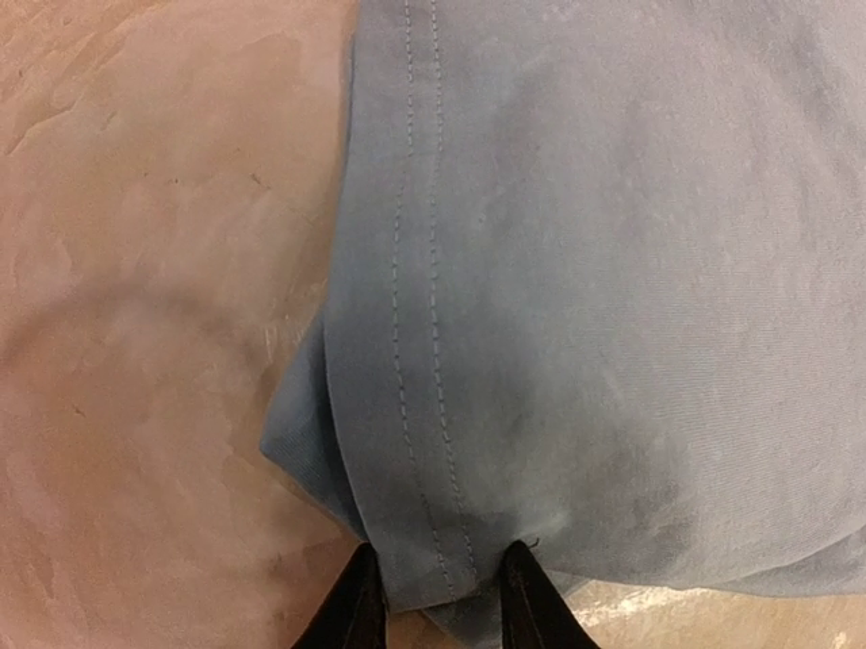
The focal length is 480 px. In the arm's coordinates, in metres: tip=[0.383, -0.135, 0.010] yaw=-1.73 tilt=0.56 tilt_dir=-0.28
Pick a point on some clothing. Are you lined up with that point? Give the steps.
Clothing: at (585, 344)
Spot straight below the gripper: (439, 560)
Offset right in the picture ~ 0.031 m
Offset up in the picture ~ 0.047 m
Picture right, in the arm's axes = (cos(yaw), sin(yaw)) = (cos(-1.73), sin(-1.73)) = (-0.159, -0.987)
Picture up, in the arm's axes = (-sin(yaw), cos(yaw)) = (0.987, -0.159)
Move = offset right * picture right + offset up * picture up = 0.031 * (-0.159, -0.987) + 0.047 * (0.987, -0.159) = (0.041, -0.038) m
Target = tip + move = (0.383, -0.135) + (0.041, -0.038) = (0.424, -0.173) m
Length of the move = sqrt(0.041**2 + (-0.038)**2) = 0.056 m
Lined up (within 0.02 m)? 0.056 >= 0.02, so no
